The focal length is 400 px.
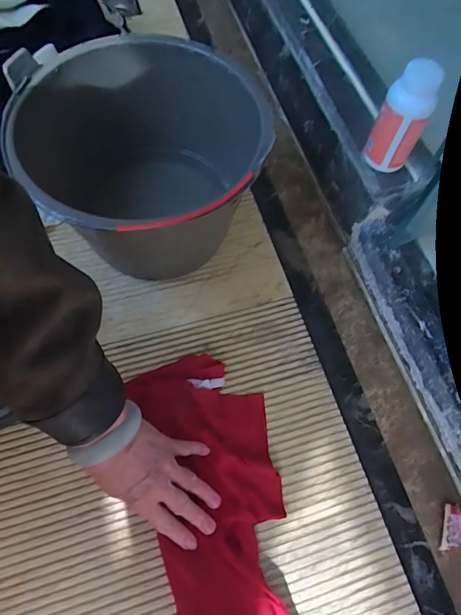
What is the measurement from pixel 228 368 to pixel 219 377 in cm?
2.6

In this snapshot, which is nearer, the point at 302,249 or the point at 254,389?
the point at 254,389

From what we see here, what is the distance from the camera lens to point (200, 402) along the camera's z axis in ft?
1.466

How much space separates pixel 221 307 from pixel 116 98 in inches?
11.37

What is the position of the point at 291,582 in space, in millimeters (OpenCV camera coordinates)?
(61, 273, 402)

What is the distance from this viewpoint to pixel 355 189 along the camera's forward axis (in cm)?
54.3

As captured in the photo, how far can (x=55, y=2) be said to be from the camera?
533mm

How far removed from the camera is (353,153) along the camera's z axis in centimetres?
52.2

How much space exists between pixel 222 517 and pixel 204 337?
0.199 m

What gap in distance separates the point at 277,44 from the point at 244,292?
1.484ft

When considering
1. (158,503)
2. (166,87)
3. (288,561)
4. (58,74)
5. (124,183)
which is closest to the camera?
(158,503)

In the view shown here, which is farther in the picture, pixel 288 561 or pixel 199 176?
pixel 199 176

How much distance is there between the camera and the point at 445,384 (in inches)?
18.20

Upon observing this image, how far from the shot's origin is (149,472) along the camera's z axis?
350 millimetres

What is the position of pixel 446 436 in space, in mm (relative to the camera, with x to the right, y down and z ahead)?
(254, 152, 477)

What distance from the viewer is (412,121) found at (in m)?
0.432

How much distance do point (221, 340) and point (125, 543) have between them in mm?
236

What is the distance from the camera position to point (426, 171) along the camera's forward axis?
50.2cm

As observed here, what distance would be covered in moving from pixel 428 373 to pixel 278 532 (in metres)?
0.252

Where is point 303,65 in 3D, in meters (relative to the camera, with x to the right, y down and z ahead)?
(0.108, -0.359, 0.601)

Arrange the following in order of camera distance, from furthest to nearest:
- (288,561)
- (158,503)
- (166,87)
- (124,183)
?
1. (124,183)
2. (166,87)
3. (288,561)
4. (158,503)

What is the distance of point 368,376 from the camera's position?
0.520m
